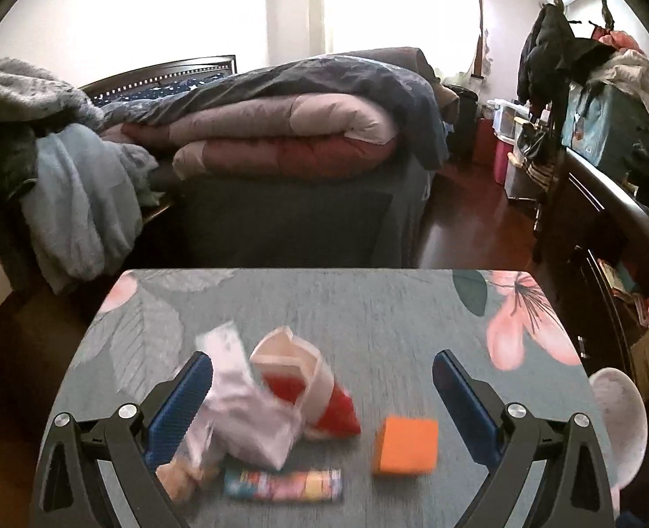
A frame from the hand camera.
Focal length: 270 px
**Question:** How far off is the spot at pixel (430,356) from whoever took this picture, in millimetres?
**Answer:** 215 mm

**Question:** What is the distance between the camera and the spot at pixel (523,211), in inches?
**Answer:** 62.4 in

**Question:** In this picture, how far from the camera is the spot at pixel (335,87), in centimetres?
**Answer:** 40.6 cm

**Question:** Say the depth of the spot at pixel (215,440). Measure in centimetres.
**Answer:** 12.9 cm

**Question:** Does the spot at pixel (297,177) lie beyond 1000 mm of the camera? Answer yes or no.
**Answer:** no

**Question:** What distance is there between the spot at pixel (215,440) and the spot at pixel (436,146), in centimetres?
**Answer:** 50.2 cm

